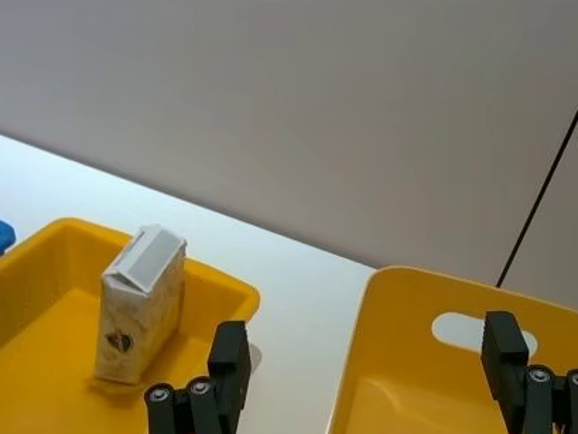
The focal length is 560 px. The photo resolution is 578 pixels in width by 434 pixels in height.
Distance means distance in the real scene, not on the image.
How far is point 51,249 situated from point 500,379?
387 millimetres

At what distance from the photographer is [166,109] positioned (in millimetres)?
595

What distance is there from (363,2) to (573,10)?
6.49 inches

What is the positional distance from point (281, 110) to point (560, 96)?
25.1 centimetres

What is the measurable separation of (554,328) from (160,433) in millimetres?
336

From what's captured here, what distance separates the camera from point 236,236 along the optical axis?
58.7 cm

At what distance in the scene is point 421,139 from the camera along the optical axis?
1.660 ft

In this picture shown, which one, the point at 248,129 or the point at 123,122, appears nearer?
the point at 248,129

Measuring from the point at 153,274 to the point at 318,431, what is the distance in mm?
172

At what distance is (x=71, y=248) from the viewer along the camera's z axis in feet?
1.534

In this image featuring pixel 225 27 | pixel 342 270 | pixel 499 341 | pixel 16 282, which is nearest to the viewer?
pixel 499 341

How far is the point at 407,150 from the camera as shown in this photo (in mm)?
517

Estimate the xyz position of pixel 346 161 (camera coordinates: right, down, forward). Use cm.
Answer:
(5.8, -5.4, 54.7)

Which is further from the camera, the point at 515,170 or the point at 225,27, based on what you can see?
the point at 225,27

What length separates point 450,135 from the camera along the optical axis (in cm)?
49.4

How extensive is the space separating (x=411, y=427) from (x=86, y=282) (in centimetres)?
29.3

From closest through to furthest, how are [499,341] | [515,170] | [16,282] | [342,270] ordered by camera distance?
[499,341] < [16,282] < [515,170] < [342,270]

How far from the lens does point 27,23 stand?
602 millimetres

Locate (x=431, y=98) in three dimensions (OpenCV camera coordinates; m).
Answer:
(0.126, -0.104, 0.485)

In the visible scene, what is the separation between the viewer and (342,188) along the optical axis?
564 mm

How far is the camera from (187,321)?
0.459 metres

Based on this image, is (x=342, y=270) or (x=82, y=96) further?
(x=82, y=96)

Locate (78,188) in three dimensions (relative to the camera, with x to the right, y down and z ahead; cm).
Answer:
(-22.1, -2.9, 61.3)
